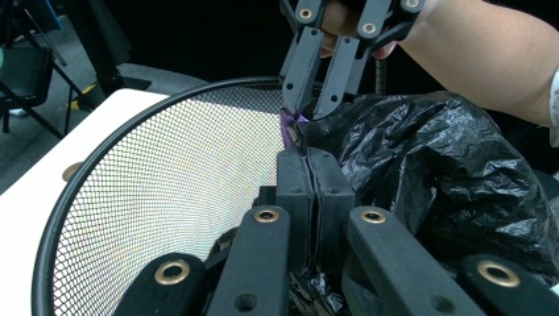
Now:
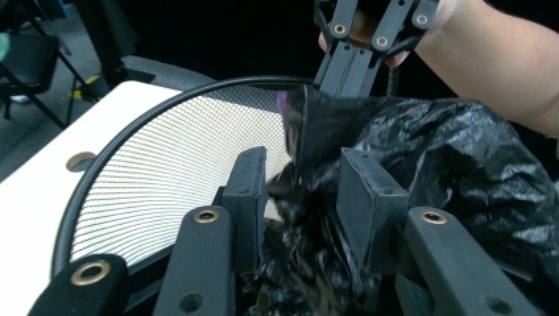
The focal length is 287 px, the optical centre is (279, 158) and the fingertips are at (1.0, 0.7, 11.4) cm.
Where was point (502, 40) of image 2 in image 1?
[489, 30]
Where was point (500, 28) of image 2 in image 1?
[485, 17]
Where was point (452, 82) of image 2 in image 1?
[440, 76]
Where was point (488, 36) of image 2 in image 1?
[474, 26]
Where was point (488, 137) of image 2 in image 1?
[468, 135]
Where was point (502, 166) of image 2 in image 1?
[484, 163]
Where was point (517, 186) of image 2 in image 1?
[499, 181]
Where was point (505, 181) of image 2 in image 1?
[487, 176]
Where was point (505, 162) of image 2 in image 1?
[486, 159]
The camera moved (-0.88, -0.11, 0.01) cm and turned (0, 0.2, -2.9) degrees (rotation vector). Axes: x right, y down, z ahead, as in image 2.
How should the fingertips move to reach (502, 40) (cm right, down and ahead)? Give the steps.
Same point in image 1: (489, 30)
Lens distortion: small
Without the rotation = (489, 30) rotated by (0, -0.2, 2.9) degrees = (494, 41)
Parallax in x = 494 − 502 = -8 px, too small to triangulate
Estimated depth ≈ 25.7 cm
Right of the camera ≈ 20.2 cm
Down from the camera ≈ -10.7 cm
Offset = (right, down, depth) − fingertips = (20.2, -10.7, 25.7) − (1.0, 0.7, 11.4) = (19.2, -11.4, 14.3) cm
Is that point where the fingertips would close? no
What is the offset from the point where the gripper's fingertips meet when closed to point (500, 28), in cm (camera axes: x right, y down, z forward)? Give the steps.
Same point in image 1: (485, 17)
Lens distortion: small
Without the rotation = (485, 17) rotated by (0, -0.2, 2.9) degrees = (490, 28)
Parallax in x = 490 − 500 = -10 px
Pixels from centre = 490 − 279 = 211 px
Depth = (focal length × move right − pixels from centre × move ahead) ÷ parallax = (287 × (-0.88) − 211 × 0.01) ÷ (-10) = (-252.56 − 2.11) ÷ (-10) = -254.67 ÷ (-10) = 25.5 cm
Right of the camera ≈ 19.8 cm
Down from the camera ≈ -11.7 cm
Offset = (right, down, depth) − fingertips = (19.8, -11.7, 25.5) − (1.0, 0.7, 11.4) = (18.8, -12.4, 14.1) cm
Is that point where the fingertips would close? no
